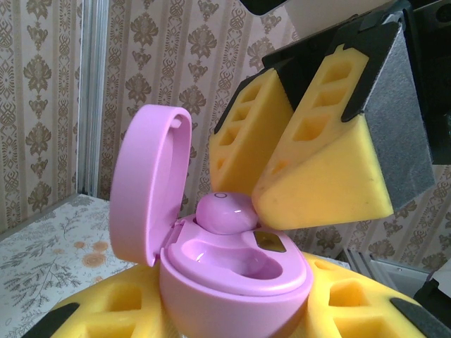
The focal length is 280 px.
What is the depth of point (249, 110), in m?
0.11
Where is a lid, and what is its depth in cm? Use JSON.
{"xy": [148, 186], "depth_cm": 5.4}
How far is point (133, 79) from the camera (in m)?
0.68
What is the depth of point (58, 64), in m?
0.59
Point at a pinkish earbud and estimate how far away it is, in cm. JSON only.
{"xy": [223, 213], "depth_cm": 8.6}
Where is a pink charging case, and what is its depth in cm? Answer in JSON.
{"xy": [237, 279], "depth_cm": 5.7}
